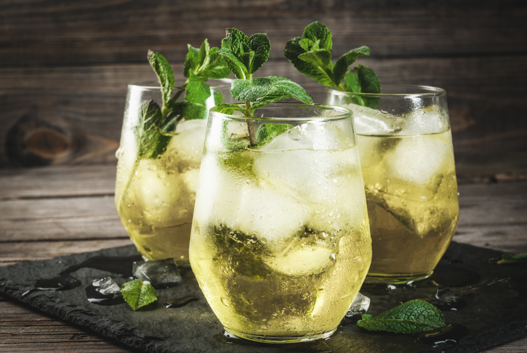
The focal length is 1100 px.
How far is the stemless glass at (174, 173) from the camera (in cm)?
68.0
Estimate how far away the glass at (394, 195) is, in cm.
64.2
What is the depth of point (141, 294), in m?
0.580
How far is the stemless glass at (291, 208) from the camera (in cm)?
53.7
